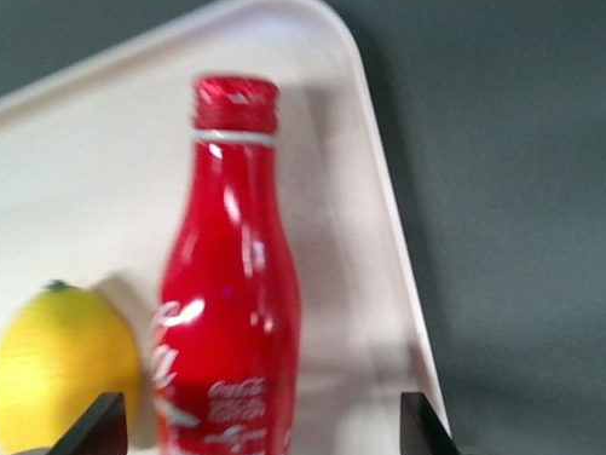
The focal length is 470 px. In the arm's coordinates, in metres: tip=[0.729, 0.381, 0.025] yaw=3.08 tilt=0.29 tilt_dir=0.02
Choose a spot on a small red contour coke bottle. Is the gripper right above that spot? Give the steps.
Small red contour coke bottle: at (228, 350)
Going straight down, the gripper lands at: (258, 401)
Offset right in the picture ≈ -0.005 m
Offset up in the picture ≈ 0.021 m
Picture right, in the arm's axes = (cos(yaw), sin(yaw)) = (cos(3.08), sin(3.08)) = (-0.998, 0.062)
Picture up, in the arm's axes = (-sin(yaw), cos(yaw)) = (-0.062, -0.998)
Move = offset right × picture right + offset up × picture up = -0.005 × (-0.998, 0.062) + 0.021 × (-0.062, -0.998) = (0.004, -0.021) m
Goal = tip + move = (0.729, 0.381) + (0.004, -0.021) = (0.733, 0.360) m
Length of the move = √(0.004² + (-0.021)²) = 0.021 m
Lined up (within 0.02 m)? 0.021 ≥ 0.02, so no
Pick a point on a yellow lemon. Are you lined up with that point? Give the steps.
Yellow lemon: at (63, 364)
Going straight down, the gripper lands at: (258, 401)
Offset right in the picture ≈ -0.074 m
Offset up in the picture ≈ 0.006 m
Picture right, in the arm's axes = (cos(yaw), sin(yaw)) = (cos(3.08), sin(3.08)) = (-0.998, 0.062)
Picture up, in the arm's axes = (-sin(yaw), cos(yaw)) = (-0.062, -0.998)
Move = offset right × picture right + offset up × picture up = -0.074 × (-0.998, 0.062) + 0.006 × (-0.062, -0.998) = (0.073, -0.011) m
Goal = tip + move = (0.729, 0.381) + (0.073, -0.011) = (0.802, 0.370) m
Length of the move = √(0.073² + (-0.011)²) = 0.074 m
Lined up (within 0.02 m)? 0.074 ≥ 0.02, so no
